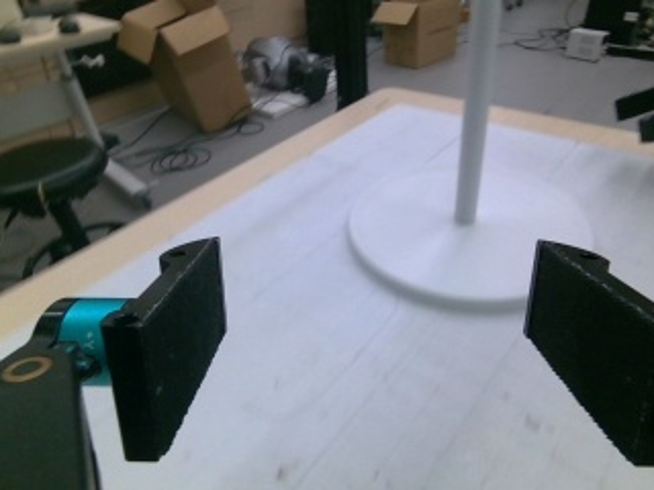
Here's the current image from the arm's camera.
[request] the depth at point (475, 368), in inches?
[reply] ~11.3 in
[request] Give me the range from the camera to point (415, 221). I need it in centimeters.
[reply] ~40.2 cm
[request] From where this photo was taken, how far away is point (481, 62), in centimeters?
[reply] ~30.3 cm
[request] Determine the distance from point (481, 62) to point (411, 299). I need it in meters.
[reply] ~0.177 m
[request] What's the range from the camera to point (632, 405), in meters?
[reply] ~0.072 m
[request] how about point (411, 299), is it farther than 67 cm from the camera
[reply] No
